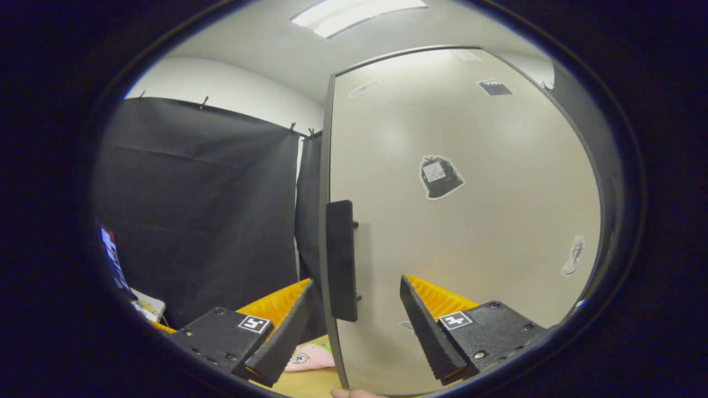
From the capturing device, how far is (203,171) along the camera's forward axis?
777 millimetres

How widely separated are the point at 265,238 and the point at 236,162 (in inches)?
22.88

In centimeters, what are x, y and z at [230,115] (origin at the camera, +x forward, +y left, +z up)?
(78.8, 78.8, 63.2)

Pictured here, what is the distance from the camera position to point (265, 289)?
35.03 inches

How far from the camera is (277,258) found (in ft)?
3.23

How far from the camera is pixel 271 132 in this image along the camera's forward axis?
1.07m

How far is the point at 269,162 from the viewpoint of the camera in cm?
109.3

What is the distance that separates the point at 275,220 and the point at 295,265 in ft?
1.17

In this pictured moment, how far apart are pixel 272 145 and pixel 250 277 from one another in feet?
3.34

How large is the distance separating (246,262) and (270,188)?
584 mm

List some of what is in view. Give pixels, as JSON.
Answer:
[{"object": "beige cabinet door", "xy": [470, 231]}, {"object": "dark vertical handle", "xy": [341, 260]}]

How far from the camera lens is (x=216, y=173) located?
0.83 meters

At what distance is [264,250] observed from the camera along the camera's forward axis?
1.00 meters

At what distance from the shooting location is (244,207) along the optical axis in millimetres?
971

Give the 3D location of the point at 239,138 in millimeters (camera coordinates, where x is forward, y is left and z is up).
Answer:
(885, 727, 464)
